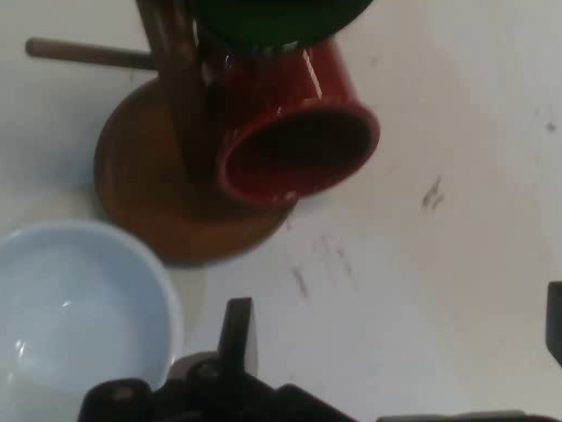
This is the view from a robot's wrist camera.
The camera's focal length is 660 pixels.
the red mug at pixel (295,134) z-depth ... 0.438 m
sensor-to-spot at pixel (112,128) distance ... 0.471 m
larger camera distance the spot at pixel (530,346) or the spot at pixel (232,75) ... The spot at pixel (530,346)
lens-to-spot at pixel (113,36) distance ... 0.524 m
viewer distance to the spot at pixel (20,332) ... 0.418 m
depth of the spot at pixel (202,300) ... 0.442 m
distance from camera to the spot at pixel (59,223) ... 0.389 m
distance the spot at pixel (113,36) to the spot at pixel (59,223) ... 0.198 m
